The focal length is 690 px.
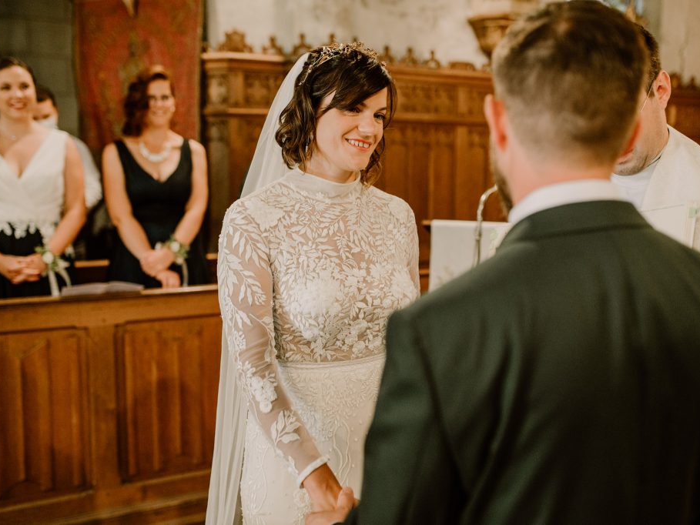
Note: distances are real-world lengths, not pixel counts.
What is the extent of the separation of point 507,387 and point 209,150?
6.02m

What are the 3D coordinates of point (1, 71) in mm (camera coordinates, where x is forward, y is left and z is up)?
(4204, 2100, 1150)

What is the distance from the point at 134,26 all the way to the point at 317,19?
1.74m

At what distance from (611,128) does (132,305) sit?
3.11 metres

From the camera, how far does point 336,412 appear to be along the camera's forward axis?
6.70ft

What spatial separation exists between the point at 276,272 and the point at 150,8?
5402 mm

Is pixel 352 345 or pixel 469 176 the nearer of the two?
pixel 352 345

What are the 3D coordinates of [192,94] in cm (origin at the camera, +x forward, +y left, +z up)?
(648, 147, 157)

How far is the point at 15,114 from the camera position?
433 cm

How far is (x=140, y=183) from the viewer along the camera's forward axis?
4.70 m

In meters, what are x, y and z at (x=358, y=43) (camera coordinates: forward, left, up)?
(2.14, -0.03, 0.68)

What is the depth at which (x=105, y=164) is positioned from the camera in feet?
15.4

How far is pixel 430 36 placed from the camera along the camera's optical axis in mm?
7398

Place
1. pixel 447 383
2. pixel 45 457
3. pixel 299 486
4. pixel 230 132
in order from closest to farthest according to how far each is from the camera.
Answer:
pixel 447 383 → pixel 299 486 → pixel 45 457 → pixel 230 132

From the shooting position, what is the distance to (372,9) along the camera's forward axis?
7146 millimetres

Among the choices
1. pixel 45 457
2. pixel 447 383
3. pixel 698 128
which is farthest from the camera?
pixel 698 128

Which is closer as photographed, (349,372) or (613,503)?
(613,503)

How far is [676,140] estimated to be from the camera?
7.20 feet

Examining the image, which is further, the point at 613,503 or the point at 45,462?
the point at 45,462

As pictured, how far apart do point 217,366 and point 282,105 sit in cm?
188

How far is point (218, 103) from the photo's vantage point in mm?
6410

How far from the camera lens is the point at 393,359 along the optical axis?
865 millimetres

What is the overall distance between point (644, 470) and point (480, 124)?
6554 mm
